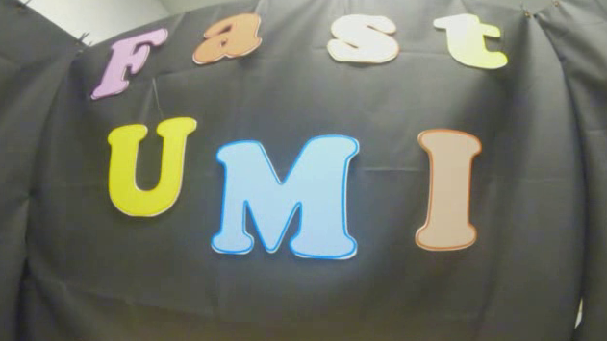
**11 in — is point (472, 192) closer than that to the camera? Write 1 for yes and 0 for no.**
0

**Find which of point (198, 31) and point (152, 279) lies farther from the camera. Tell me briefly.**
Farther: point (198, 31)

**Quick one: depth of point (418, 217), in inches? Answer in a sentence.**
It's 25.2 in away.

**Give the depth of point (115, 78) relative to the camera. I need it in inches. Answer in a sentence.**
Point (115, 78) sits about 39.5 in away.

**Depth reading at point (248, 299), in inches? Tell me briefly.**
Roughly 25.5 in from the viewpoint.

